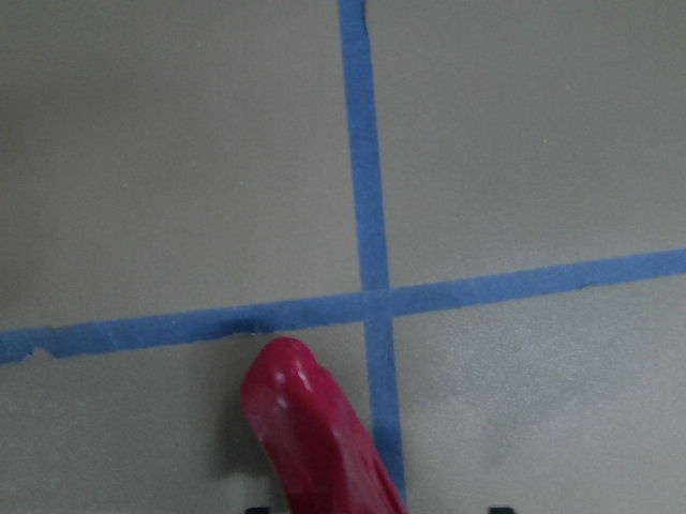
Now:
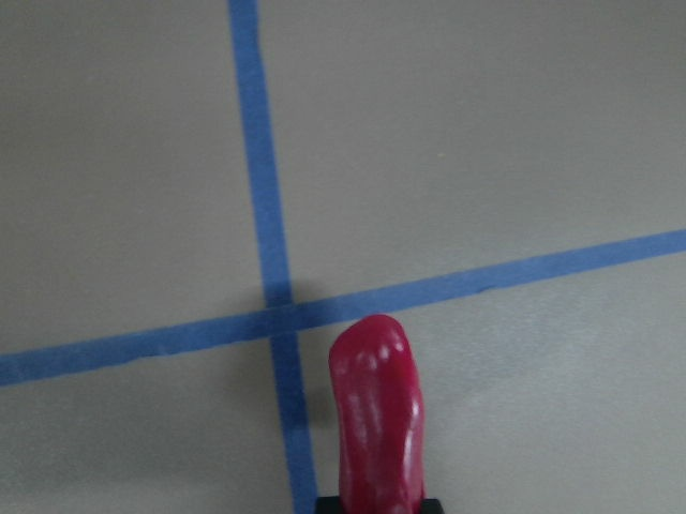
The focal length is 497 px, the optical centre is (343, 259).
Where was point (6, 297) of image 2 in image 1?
[108, 262]
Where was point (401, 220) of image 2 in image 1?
[502, 207]
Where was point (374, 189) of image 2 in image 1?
[477, 173]
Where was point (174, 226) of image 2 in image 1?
[275, 200]
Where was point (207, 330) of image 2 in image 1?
[302, 309]
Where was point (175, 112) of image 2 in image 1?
[283, 85]
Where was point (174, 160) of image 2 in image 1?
[279, 133]
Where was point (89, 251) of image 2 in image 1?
[191, 221]
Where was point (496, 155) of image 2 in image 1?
[602, 145]
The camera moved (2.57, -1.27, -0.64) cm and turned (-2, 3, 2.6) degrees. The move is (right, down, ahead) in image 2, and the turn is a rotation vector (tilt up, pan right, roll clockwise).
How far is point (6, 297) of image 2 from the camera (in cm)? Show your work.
Same point in image 1: (108, 262)
Lens distortion: small
With the camera's turn undone = (108, 262) rotated by (2, -3, -2.6) degrees = (75, 256)
Shift in x = 75 − 6 = 69 px
Pixels from centre = 75 − 343 = -268 px
Depth = (focal length × move right − pixels from centre × move ahead) / shift = (497 × 2.57 − (-268) × (-0.64)) / 69 = (1277.29 − 171.52) / 69 = 1105.77 / 69 = 16.0 cm
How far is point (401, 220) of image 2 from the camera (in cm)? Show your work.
Same point in image 1: (502, 207)
Lens distortion: small
With the camera's turn undone = (502, 207) rotated by (2, -3, -2.6) degrees = (472, 184)
Shift in x = 472 − 401 = 71 px
Pixels from centre = 472 − 343 = 129 px
Depth = (focal length × move right − pixels from centre × move ahead) / shift = (497 × 2.57 − 129 × (-0.64)) / 71 = (1277.29 − (-82.56)) / 71 = 1359.85 / 71 = 19.2 cm
